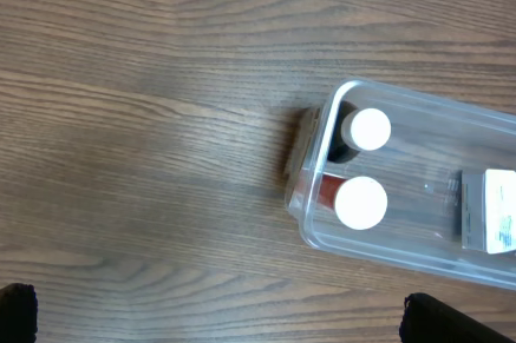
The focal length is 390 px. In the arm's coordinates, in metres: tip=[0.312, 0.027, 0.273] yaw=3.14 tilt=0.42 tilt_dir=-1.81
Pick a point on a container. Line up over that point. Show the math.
Container: at (454, 138)
Spot straight below the gripper: (186, 192)
Gap right in the image ~ 0.278 m
Gap up in the image ~ 0.056 m
Image right, in the arm's axes = (cos(yaw), sin(yaw)) = (cos(3.14), sin(3.14)) = (-1.000, 0.002)
Image up, in the arm's axes = (-sin(yaw), cos(yaw)) = (-0.002, -1.000)
Move = gap right * image right + gap up * image up = 0.278 * (-1.000, 0.002) + 0.056 * (-0.002, -1.000) = (-0.278, -0.055) m
Target = tip + move = (0.312, 0.027) + (-0.278, -0.055) = (0.034, -0.028) m
Distance to move = sqrt((-0.278)**2 + (-0.055)**2) = 0.283 m
Lined up before moving (within 0.02 m)? 0.283 >= 0.02, so no
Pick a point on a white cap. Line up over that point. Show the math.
White cap: at (361, 195)
Spot straight below the gripper: (186, 192)
Gap right in the image ~ 0.108 m
Gap up in the image ~ 0.012 m
Image right, in the arm's axes = (cos(yaw), sin(yaw)) = (cos(3.14), sin(3.14)) = (-1.000, 0.002)
Image up, in the arm's axes = (-sin(yaw), cos(yaw)) = (-0.002, -1.000)
Move = gap right * image right + gap up * image up = 0.108 * (-1.000, 0.002) + 0.012 * (-0.002, -1.000) = (-0.108, -0.012) m
Target = tip + move = (0.312, 0.027) + (-0.108, -0.012) = (0.204, 0.015) m
Distance to move = sqrt((-0.108)**2 + (-0.012)**2) = 0.109 m
Lined up before moving (within 0.02 m)? 0.109 >= 0.02, so no
